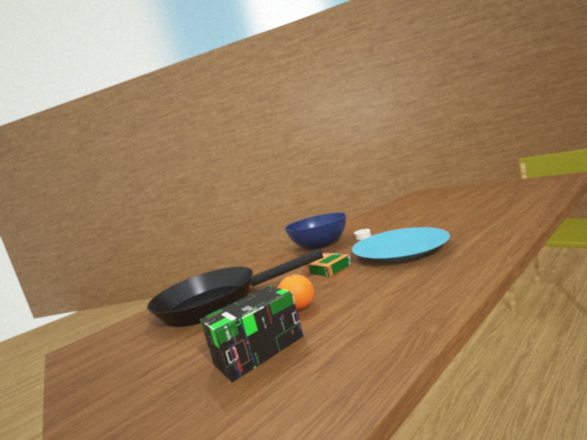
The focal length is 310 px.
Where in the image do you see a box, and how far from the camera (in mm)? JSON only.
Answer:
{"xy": [328, 265], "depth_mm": 703}

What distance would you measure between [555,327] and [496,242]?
4.729 feet

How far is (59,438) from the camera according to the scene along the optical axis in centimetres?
38.9

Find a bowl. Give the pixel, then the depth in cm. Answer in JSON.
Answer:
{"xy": [318, 233], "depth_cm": 89.5}

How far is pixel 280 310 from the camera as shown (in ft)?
1.50

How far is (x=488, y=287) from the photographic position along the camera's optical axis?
0.49 meters

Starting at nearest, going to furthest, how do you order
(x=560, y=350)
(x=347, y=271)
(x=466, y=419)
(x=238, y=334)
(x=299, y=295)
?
(x=238, y=334), (x=299, y=295), (x=347, y=271), (x=466, y=419), (x=560, y=350)

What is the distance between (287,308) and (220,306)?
0.706 ft

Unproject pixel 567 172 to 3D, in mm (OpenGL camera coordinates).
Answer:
(1545, 267, -1752)

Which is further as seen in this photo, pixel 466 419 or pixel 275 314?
pixel 466 419

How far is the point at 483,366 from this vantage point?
148.8 cm

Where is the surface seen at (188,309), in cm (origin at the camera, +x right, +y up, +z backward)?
(-20.2, -17.3, -59.7)

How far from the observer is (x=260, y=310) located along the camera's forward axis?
0.44 m

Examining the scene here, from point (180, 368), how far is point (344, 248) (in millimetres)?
540

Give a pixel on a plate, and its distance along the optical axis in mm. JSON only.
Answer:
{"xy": [400, 243], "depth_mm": 796}

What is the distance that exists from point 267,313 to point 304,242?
48.9cm

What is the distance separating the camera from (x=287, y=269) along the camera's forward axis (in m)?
0.67

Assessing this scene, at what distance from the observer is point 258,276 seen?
0.69 meters

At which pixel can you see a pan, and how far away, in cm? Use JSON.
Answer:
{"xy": [213, 290], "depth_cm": 80.1}

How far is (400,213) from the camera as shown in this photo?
115.6 centimetres

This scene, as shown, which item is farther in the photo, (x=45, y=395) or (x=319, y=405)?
(x=45, y=395)
